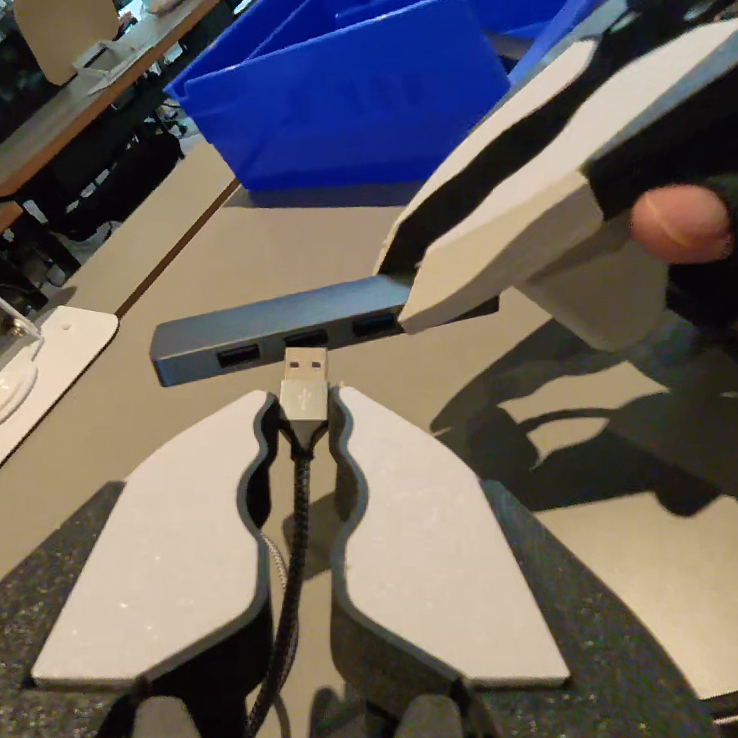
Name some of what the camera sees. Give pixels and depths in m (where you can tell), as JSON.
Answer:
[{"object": "USB-A plug", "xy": [306, 376], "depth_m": 0.142}, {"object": "hub", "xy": [272, 320], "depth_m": 0.157}, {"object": "braided cable", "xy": [299, 524]}, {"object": "blue bin", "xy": [351, 90], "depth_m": 0.348}]

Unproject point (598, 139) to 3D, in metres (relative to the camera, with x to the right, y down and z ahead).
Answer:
(0.049, -0.049, 0.133)

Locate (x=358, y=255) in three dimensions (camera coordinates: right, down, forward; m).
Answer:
(-0.011, -0.069, 0.353)

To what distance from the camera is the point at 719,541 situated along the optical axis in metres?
0.165

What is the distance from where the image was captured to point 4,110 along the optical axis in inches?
78.66

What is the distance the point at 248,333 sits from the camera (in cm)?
15.2

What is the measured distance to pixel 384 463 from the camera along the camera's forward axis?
0.101 metres

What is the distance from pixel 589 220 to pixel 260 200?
39.5cm

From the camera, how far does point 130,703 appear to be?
0.053m

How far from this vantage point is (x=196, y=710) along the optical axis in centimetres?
6.2

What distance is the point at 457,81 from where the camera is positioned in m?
0.309

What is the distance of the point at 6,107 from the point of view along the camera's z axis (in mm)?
1998
